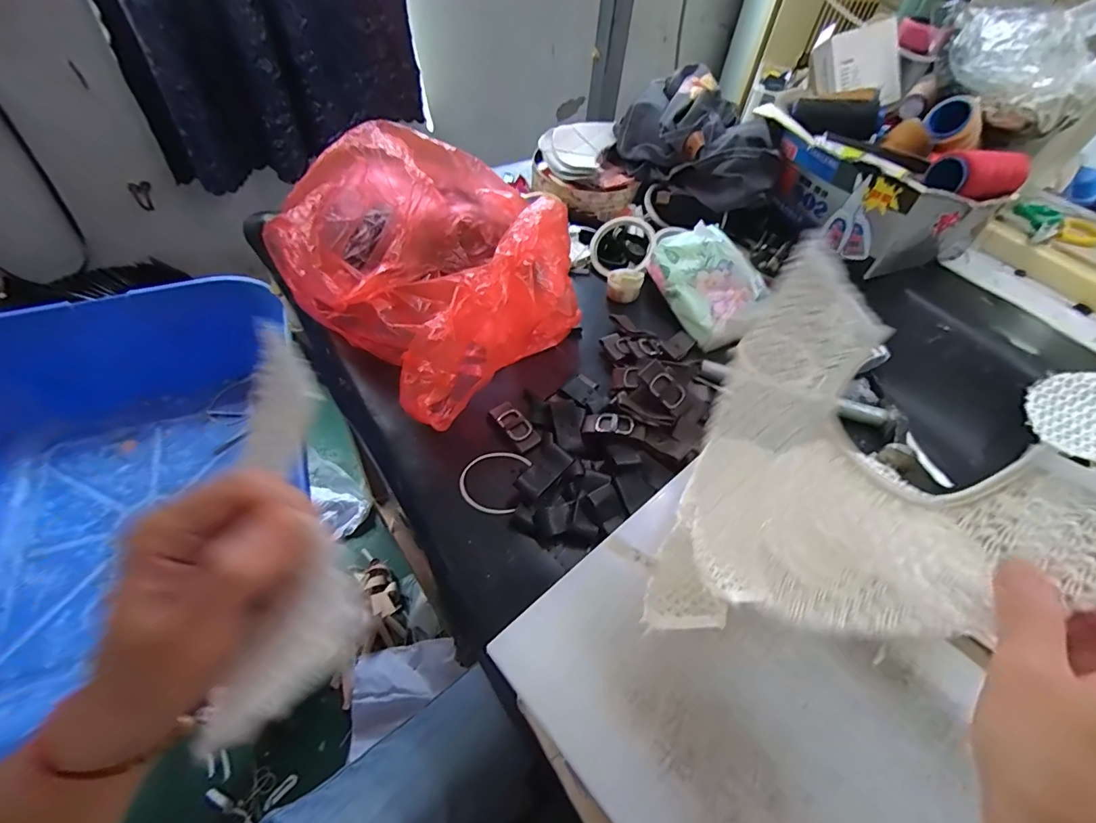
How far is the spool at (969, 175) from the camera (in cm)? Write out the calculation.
Edge pixels: (924, 175), (1028, 175)
Real size ≈ 11.4 cm
Size in pixels = 1028 − 924 = 104 px
Focal length ≈ 470 px
Depth = focal length × real size ÷ size in pixels = 470 × 11.4 ÷ 104 = 51.5 cm
